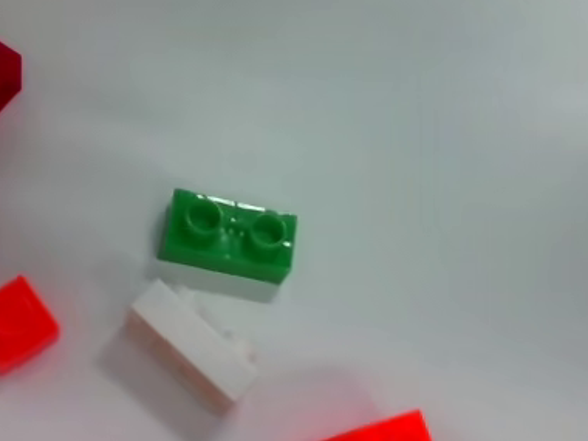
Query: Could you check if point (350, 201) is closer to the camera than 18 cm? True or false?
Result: false
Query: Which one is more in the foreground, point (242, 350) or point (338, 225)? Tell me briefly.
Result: Point (242, 350) is in front.
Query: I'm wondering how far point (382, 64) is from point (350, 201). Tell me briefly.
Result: It comes to 4.5 cm.
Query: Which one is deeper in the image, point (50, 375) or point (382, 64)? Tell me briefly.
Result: Point (382, 64), by depth.
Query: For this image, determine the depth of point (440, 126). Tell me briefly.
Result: About 26.5 cm from the camera.
